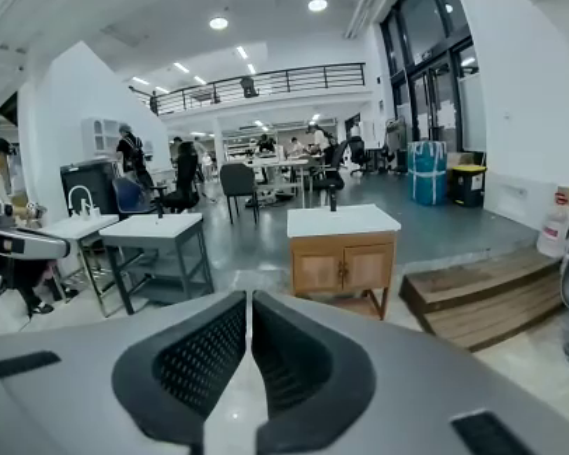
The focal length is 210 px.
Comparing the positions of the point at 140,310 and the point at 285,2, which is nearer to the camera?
the point at 140,310

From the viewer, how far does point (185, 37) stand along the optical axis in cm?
420.1

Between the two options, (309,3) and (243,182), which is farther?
(309,3)

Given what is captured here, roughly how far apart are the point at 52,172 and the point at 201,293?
2.291m

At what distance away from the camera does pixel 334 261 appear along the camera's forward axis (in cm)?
117.5

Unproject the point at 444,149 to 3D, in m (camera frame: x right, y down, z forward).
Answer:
(2.281, -0.994, 2.542)

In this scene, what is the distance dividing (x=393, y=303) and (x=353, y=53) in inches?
288.71

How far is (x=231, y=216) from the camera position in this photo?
111.18 inches

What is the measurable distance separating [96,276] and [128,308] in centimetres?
55.9

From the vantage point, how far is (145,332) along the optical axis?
6.2cm

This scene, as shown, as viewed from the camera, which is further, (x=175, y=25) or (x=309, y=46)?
(x=309, y=46)

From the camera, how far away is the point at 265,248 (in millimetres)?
2070

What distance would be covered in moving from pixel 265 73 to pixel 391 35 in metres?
3.895

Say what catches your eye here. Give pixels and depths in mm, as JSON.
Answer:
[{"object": "cabinet", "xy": [341, 248], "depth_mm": 1144}]

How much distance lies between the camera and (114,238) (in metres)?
1.226

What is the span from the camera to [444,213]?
98.99 inches

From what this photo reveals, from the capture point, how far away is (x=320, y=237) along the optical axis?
1.124 m

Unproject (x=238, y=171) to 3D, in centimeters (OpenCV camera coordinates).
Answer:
(-52.4, -64.9, 235.7)
